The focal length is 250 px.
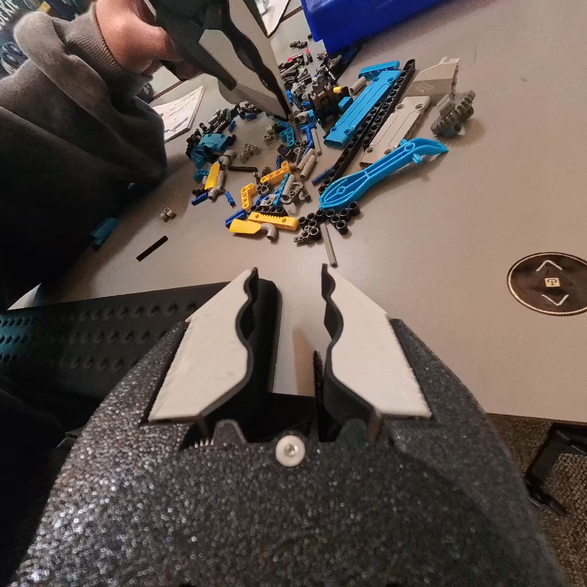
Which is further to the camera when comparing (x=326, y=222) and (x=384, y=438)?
(x=326, y=222)

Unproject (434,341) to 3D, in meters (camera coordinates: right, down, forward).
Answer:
(0.077, 0.026, 0.135)

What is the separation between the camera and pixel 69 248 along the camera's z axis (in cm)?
35.6

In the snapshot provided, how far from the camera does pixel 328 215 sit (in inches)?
7.57

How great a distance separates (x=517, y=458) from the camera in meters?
0.148

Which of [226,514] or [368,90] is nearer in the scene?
[226,514]

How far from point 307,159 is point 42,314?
0.364m

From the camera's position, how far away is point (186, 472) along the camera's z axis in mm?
48

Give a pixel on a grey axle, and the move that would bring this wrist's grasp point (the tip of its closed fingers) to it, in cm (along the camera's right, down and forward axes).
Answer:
(328, 246), offset (2.7, -2.0, 3.3)

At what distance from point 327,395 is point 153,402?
0.049 m

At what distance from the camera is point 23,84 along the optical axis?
0.249m

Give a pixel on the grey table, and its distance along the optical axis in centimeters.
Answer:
(444,222), 15.9 centimeters

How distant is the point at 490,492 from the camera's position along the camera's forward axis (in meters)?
0.049

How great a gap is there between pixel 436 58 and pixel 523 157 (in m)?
0.146

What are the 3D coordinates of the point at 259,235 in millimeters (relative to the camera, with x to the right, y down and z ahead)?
(-31, -53, 228)

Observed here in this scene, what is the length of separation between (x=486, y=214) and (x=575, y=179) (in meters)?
0.044

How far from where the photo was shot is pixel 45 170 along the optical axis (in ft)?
0.920

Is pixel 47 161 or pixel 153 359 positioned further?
pixel 47 161

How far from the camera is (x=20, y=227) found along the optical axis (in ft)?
0.969
